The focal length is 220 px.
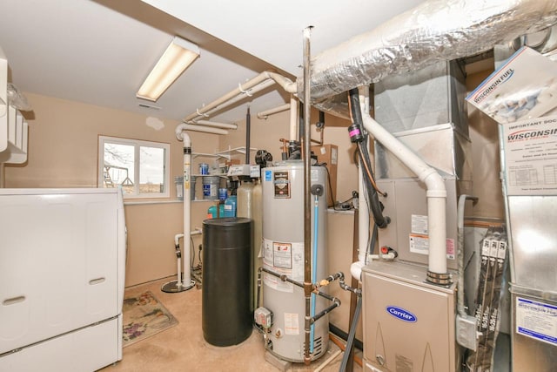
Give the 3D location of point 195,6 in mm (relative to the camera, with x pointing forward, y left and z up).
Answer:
(1192, 444, 958)

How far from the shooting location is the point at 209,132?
13.5 feet

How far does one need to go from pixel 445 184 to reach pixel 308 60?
1089 millimetres

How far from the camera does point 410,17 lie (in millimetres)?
1089

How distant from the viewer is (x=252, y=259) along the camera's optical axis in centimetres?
236

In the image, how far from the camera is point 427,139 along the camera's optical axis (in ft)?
4.41

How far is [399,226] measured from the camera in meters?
1.45

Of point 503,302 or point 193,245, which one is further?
point 193,245

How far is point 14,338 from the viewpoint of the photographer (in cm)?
155

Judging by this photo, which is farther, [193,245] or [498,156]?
[193,245]

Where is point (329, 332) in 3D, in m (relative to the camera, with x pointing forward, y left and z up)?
(2.17, -0.49, -1.42)

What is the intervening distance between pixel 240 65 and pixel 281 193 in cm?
128

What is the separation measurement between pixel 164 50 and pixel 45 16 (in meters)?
0.69

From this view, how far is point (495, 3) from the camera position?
91cm

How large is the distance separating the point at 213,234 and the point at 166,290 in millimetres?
1842

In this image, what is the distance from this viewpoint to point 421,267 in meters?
1.34

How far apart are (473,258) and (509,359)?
1.88 feet

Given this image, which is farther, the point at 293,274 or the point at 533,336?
the point at 293,274

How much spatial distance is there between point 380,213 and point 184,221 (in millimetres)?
3061

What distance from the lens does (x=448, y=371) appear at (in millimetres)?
1054

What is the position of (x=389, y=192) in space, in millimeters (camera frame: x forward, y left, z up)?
(1496, -744, -47)

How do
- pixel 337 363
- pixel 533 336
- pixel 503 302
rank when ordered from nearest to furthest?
1. pixel 533 336
2. pixel 503 302
3. pixel 337 363

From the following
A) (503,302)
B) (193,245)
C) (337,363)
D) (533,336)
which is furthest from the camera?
(193,245)
